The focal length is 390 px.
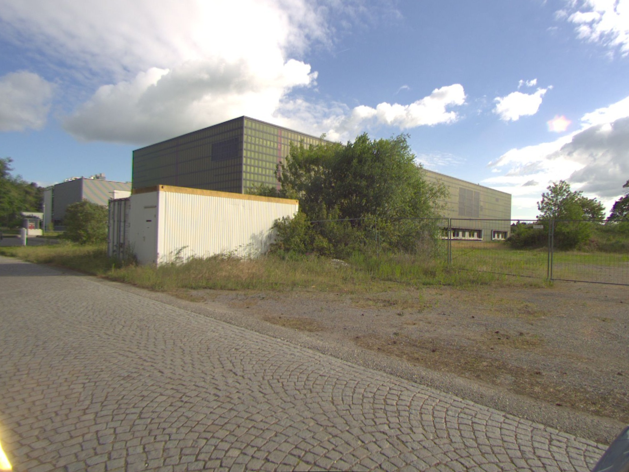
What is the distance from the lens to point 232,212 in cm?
1464

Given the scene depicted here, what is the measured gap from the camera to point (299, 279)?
36.3 feet

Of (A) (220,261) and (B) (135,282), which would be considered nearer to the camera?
(B) (135,282)

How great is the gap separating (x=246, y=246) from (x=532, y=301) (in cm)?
996

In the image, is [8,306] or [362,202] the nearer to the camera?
[8,306]

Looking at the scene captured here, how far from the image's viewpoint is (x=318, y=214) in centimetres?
1863

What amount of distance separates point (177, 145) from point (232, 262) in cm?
3116

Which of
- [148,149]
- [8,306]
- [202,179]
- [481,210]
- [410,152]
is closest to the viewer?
[8,306]

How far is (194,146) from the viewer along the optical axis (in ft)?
122

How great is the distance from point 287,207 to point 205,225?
389 cm

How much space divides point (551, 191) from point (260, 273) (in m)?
45.1

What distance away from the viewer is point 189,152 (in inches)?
1493

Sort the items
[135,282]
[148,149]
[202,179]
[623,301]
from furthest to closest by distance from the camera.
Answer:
[148,149] > [202,179] > [135,282] > [623,301]

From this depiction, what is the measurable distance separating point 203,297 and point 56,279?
5278 millimetres

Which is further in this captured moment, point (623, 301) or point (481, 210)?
point (481, 210)

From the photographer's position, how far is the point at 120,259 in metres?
13.5

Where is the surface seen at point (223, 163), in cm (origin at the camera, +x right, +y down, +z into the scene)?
(-775, -601, 3363)

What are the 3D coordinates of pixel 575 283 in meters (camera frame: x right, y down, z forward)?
(8.12, 1.40, 11.90)

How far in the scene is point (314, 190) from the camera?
21064 millimetres

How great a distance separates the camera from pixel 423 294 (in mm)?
8579

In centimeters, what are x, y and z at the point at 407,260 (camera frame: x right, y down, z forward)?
(368, 94, 1534)

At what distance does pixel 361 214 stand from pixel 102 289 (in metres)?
13.0

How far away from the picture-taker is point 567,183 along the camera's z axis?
43796mm
